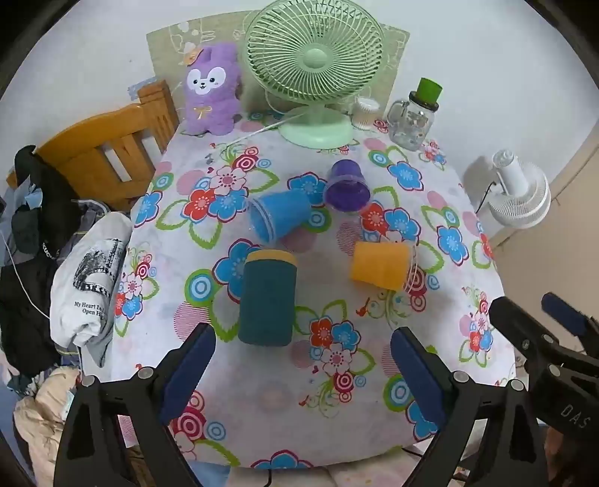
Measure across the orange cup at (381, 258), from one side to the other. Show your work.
Actual span ~ 6.1 cm
Edges: (376, 286), (385, 241)
Span in pixels = sqrt((385 - 376)**2 + (286 - 241)**2) = 46 px
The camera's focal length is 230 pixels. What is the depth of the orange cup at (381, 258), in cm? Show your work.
Distance = focal length * actual span / span in pixels = 230 * 6.1 / 46 = 30.5 cm
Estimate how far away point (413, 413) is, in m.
0.250
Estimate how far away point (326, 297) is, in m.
0.317
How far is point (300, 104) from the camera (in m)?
0.481
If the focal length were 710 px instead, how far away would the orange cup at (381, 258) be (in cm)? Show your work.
Distance = focal length * actual span / span in pixels = 710 * 6.1 / 46 = 94.2 cm
